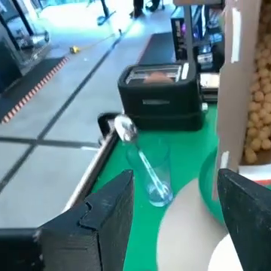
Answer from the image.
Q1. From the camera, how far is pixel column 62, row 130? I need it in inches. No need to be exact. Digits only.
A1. 97

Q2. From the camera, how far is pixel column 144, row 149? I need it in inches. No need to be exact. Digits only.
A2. 20

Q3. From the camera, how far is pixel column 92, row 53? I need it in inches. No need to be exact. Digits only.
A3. 150

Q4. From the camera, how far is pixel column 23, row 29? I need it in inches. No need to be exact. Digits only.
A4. 189

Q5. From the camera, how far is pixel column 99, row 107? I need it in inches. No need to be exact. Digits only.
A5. 105

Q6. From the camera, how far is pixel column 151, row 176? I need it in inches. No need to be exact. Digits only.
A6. 18

